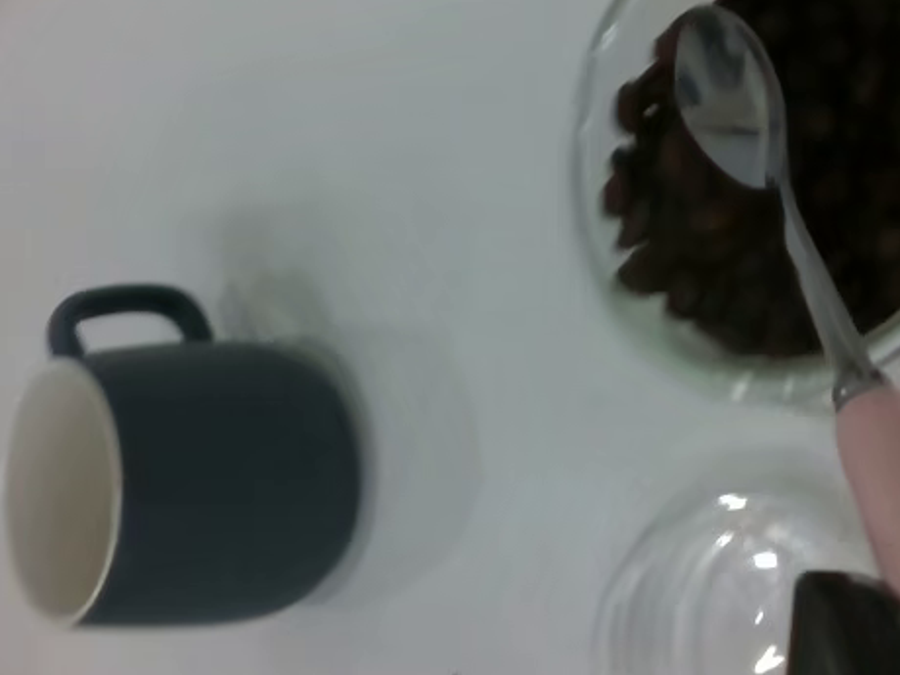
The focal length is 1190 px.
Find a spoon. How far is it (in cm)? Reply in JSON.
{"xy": [756, 130], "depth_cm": 20.5}
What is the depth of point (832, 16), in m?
0.208
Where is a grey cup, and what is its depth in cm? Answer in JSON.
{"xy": [188, 480], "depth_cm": 33.9}
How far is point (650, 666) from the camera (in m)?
0.305
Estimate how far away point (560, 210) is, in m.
0.333
